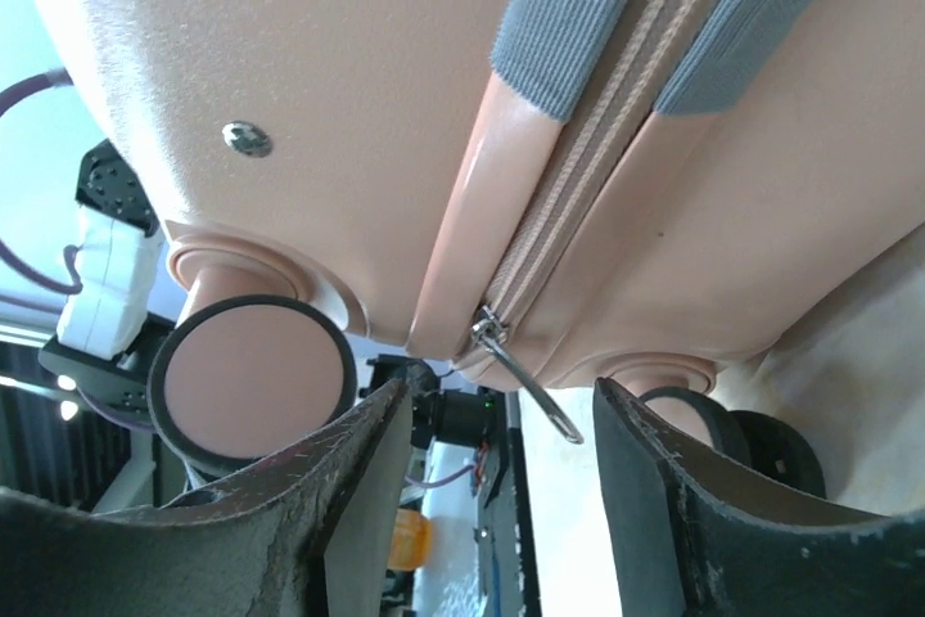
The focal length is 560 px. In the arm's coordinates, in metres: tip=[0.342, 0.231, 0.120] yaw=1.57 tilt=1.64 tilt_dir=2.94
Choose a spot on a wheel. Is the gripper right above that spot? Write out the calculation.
Wheel: at (783, 455)
Spot straight below the gripper: (833, 467)
Gap right in the image ≈ -0.006 m
Gap up in the image ≈ 0.006 m
Image right, in the arm's axes = (cos(yaw), sin(yaw)) = (cos(1.57), sin(1.57)) = (0.001, 1.000)
Image up, in the arm's axes = (-sin(yaw), cos(yaw)) = (-1.000, 0.001)
Move = gap right × image right + gap up × image up = -0.006 × (0.001, 1.000) + 0.006 × (-1.000, 0.001) = (-0.006, -0.006) m
Target = tip + move = (0.342, 0.231) + (-0.006, -0.006) = (0.336, 0.225) m
Length of the move = √((-0.006)² + (-0.006)²) = 0.008 m
Lined up (within 0.02 m)? 0.008 < 0.02, so yes
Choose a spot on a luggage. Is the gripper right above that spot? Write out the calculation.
Luggage: at (619, 170)
Spot straight below the gripper: (833, 467)
Gap right in the image ≈ 0.070 m (measured parallel to the ground, though from here the point appears left of the landing spot)
Gap up in the image ≈ -0.012 m (measured parallel to the ground, though from here the point appears above the landing spot)
Image right, in the arm's axes = (cos(yaw), sin(yaw)) = (cos(1.57), sin(1.57)) = (0.001, 1.000)
Image up, in the arm's axes = (-sin(yaw), cos(yaw)) = (-1.000, 0.001)
Move = gap right × image right + gap up × image up = 0.070 × (0.001, 1.000) + (-0.012) × (-1.000, 0.001) = (0.012, 0.070) m
Target = tip + move = (0.342, 0.231) + (0.012, 0.070) = (0.354, 0.301) m
Length of the move = √(0.012² + 0.070²) = 0.071 m
Lined up (within 0.02 m)? 0.071 ≥ 0.02, so no
